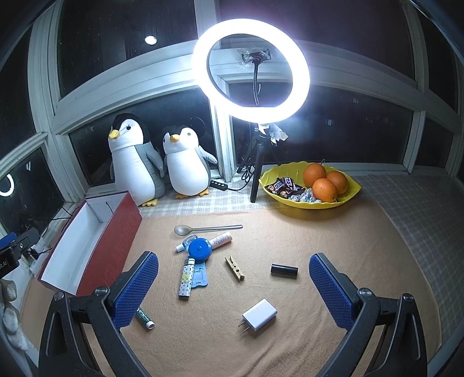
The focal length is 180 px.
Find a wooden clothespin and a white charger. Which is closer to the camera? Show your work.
Wooden clothespin: pixel (231, 262), depth ~ 34.2 cm
White charger: pixel (263, 312), depth ~ 24.4 cm
Comparison: 24.4 < 34.2
Closer: white charger
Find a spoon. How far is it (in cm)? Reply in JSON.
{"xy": [181, 229], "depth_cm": 42.3}
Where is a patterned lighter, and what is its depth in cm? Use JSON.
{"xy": [189, 263], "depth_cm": 33.8}
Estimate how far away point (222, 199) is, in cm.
52.2
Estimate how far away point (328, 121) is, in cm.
51.6
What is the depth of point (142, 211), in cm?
51.1
